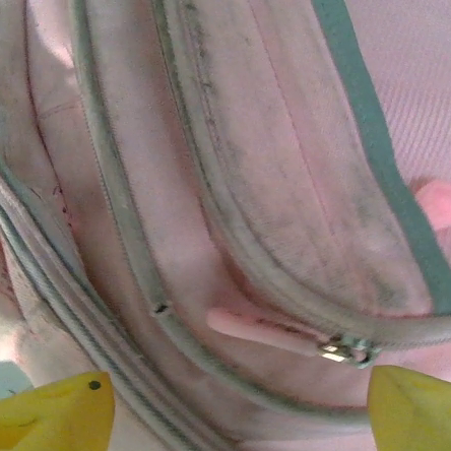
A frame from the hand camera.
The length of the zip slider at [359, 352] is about 1.4 centimeters.
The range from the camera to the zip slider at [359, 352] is 10.6 centimeters.
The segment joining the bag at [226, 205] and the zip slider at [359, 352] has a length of 5.3 centimeters.
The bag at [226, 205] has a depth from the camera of 10.8 centimeters.
